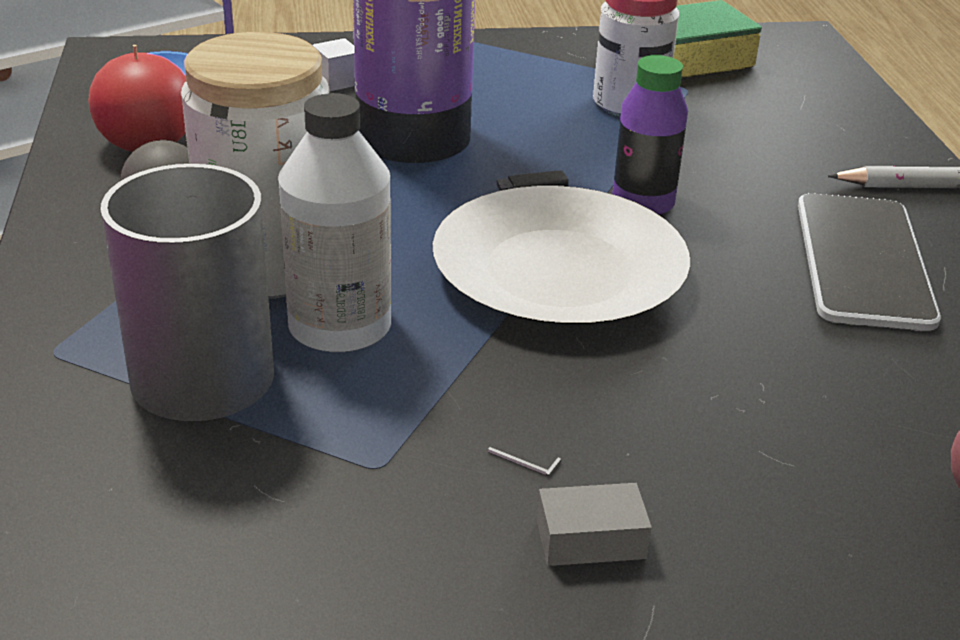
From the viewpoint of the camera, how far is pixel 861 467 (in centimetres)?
66.8

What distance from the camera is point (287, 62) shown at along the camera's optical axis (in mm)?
720

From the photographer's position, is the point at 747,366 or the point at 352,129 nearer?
the point at 352,129

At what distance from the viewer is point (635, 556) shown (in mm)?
606

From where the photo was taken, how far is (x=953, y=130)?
2666 millimetres

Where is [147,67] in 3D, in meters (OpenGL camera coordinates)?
(-0.238, 0.180, -0.894)

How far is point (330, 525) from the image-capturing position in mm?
619

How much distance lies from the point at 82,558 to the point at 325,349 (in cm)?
19.6

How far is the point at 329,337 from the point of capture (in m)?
0.730

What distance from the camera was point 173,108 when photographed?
898mm

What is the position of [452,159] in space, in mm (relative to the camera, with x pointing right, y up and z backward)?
(-21, 120, -937)

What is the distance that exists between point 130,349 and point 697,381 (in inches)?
12.53

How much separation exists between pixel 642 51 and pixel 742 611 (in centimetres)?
51.4

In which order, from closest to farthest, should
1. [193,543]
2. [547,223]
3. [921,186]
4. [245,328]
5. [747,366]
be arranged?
[193,543] < [245,328] < [747,366] < [547,223] < [921,186]

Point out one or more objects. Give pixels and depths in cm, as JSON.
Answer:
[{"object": "phone", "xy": [866, 263], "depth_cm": 82.2}, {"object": "mug", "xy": [190, 289], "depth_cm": 63.1}]

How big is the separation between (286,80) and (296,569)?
27.5 centimetres

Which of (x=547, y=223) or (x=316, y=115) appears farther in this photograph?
(x=547, y=223)

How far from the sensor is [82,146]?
936 millimetres
